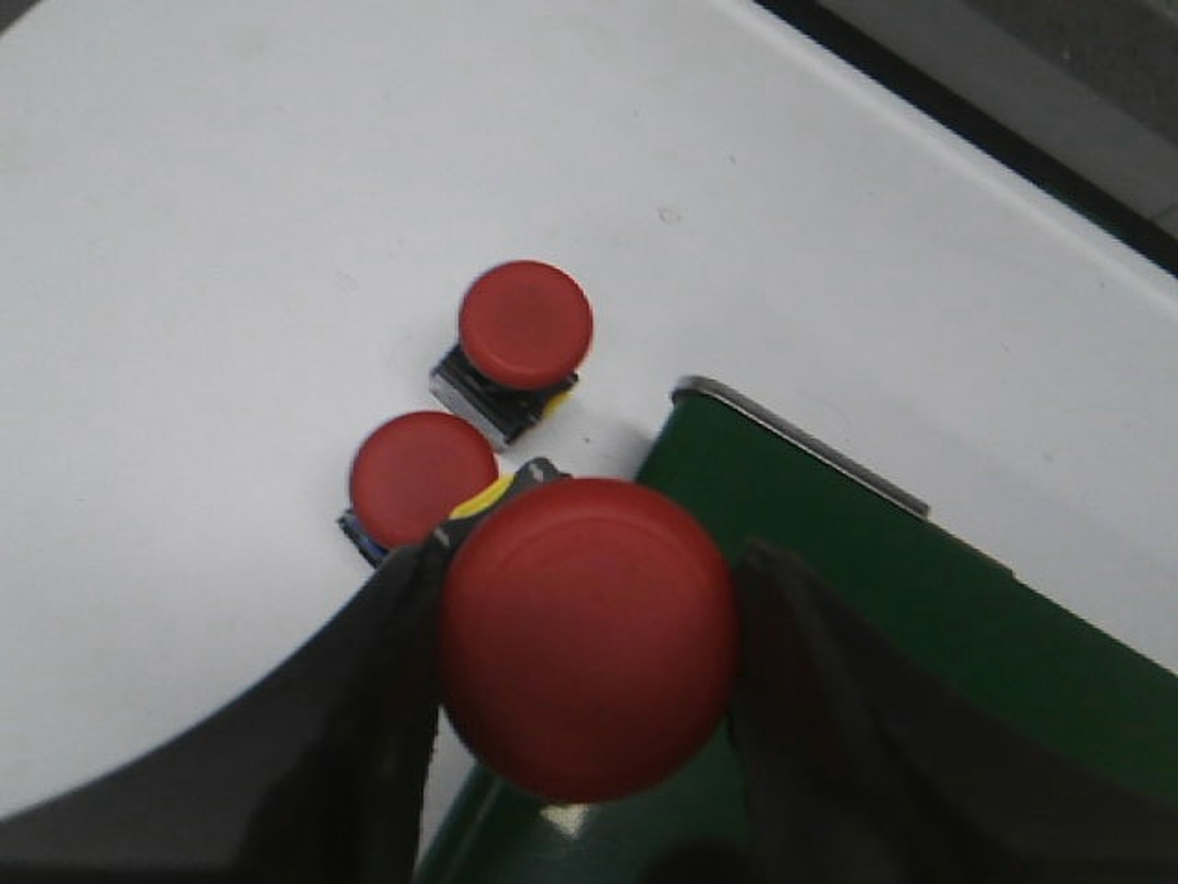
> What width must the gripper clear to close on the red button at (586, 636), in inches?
1.5 in
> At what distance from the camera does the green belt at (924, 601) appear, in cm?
25.8 cm
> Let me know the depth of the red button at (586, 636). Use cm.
11.1 cm
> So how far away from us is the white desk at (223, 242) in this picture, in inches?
12.4 in
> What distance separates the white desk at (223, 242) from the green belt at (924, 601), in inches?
10.0 in
